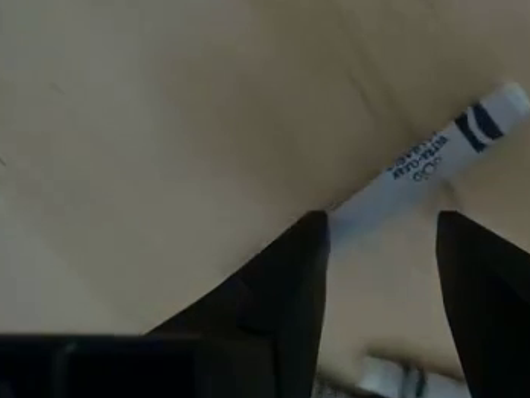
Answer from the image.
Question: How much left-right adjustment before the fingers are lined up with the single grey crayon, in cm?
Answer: Right: 1.3 cm.

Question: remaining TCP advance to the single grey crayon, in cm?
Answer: 0.5 cm.

